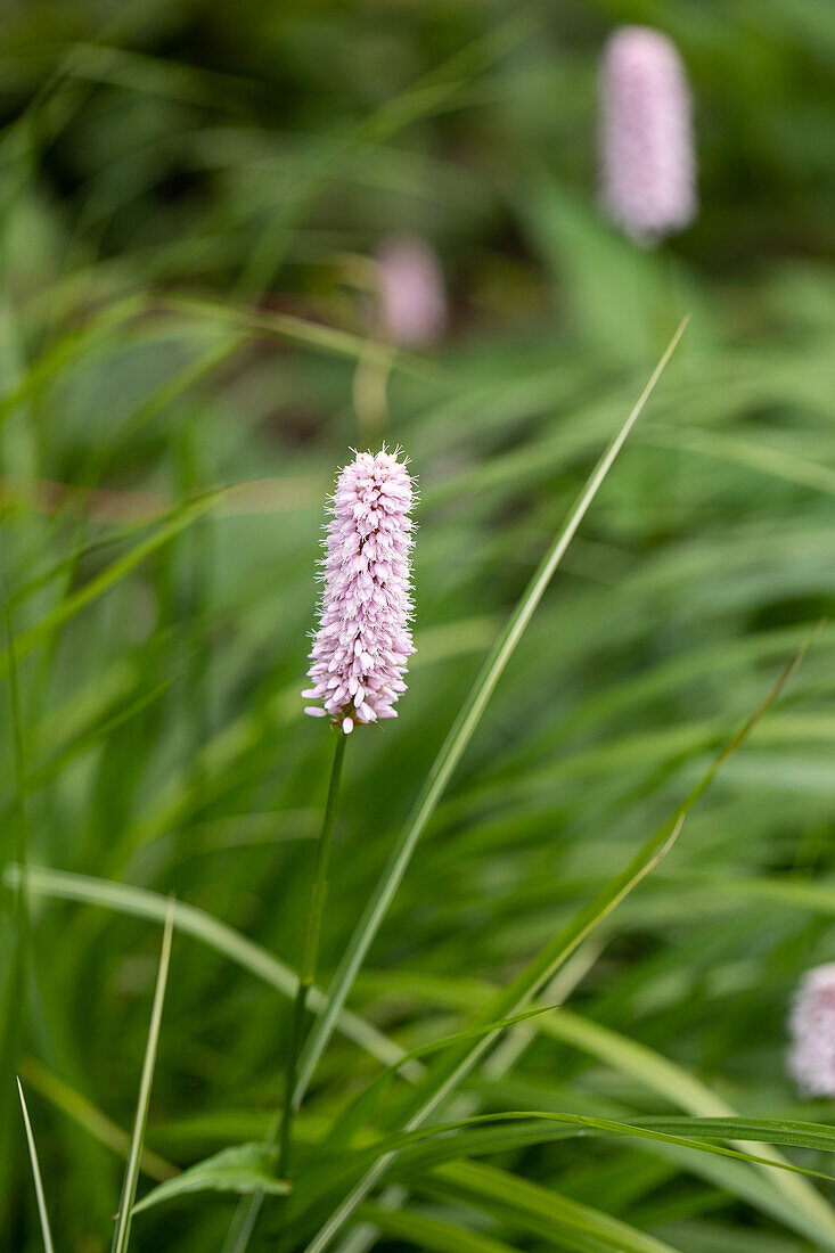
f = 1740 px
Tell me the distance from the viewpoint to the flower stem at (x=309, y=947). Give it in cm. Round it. 35 cm.
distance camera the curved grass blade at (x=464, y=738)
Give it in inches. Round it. Maybe 15 in.
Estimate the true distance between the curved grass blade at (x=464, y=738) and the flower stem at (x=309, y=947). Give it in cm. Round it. 7 cm or so.
